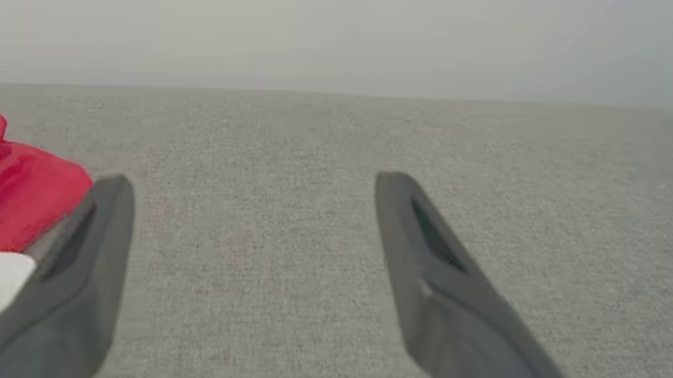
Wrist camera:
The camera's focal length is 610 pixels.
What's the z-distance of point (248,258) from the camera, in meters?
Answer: Somewhere near 0.295 meters.
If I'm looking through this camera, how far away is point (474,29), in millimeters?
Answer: Approximately 602 millimeters.
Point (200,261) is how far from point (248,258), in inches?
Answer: It's about 0.9 inches.
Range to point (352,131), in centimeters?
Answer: Looks like 39.8 centimeters.
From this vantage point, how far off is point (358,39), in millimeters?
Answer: Looks like 587 millimeters.
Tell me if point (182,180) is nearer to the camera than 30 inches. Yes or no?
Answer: Yes
